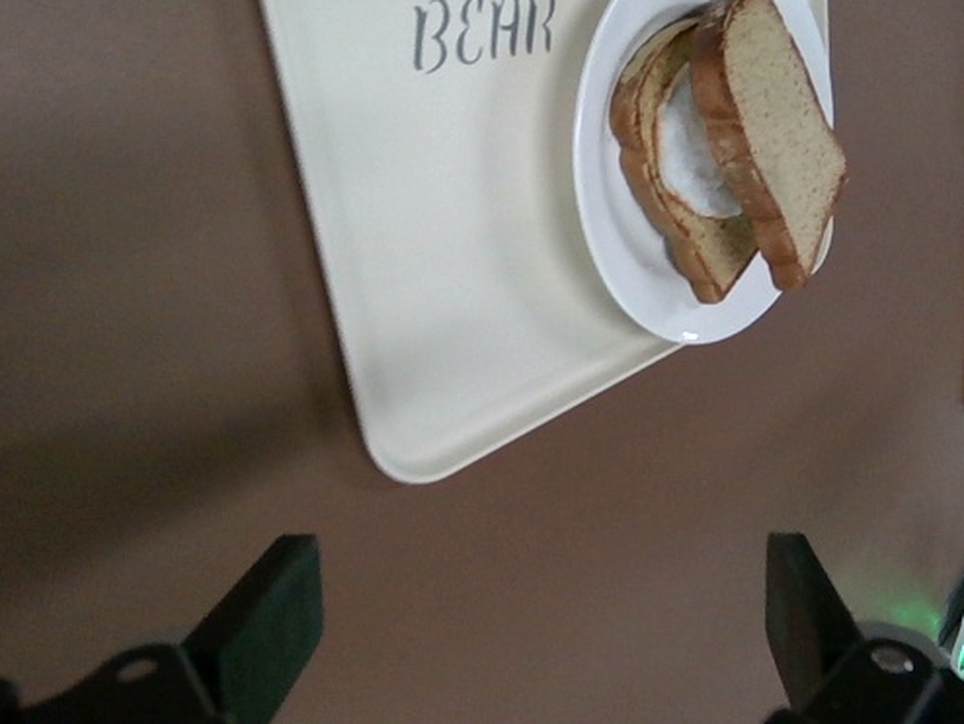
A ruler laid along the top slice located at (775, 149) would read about 15.3 cm.
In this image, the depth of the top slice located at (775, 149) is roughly 41.0 cm.
